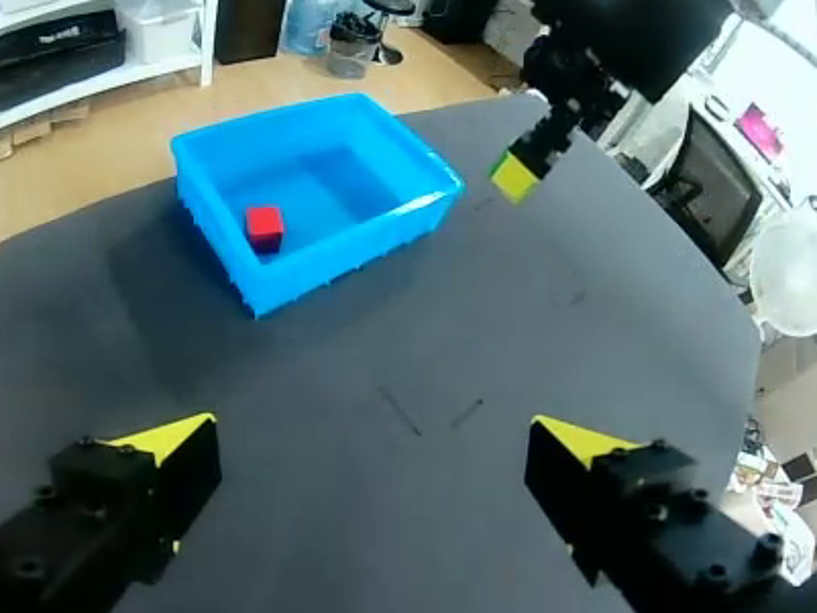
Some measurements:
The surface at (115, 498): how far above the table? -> 22.3 centimetres
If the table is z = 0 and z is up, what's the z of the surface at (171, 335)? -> 0.0 centimetres
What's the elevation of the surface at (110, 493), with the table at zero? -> 22.3 centimetres
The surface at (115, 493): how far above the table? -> 22.4 centimetres
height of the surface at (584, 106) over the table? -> 24.4 centimetres
